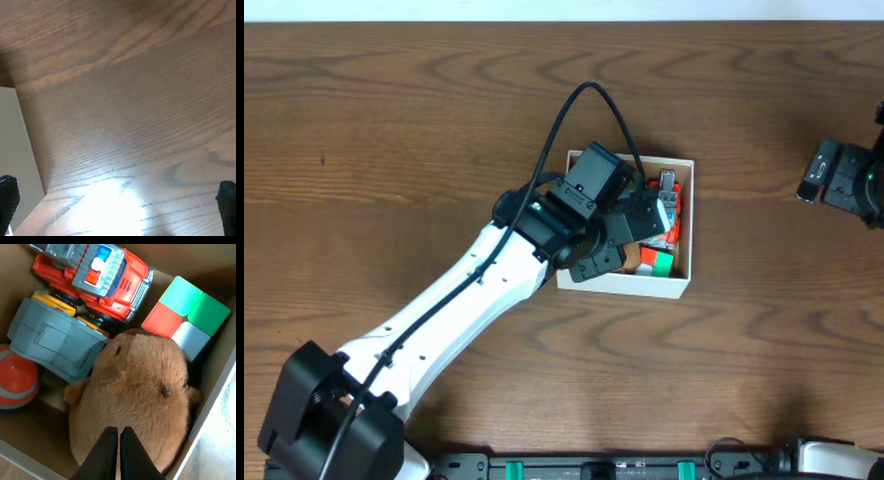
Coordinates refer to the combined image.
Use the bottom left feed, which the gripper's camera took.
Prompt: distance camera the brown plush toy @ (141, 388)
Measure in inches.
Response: 5.1

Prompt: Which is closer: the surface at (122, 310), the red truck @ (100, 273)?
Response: red truck @ (100, 273)

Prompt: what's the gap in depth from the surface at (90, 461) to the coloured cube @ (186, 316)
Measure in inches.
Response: 4.2

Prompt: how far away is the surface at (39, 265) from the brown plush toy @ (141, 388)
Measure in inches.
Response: 5.6

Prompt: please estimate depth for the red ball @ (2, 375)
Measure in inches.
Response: 6.6

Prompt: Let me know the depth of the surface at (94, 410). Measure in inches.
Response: 5.4

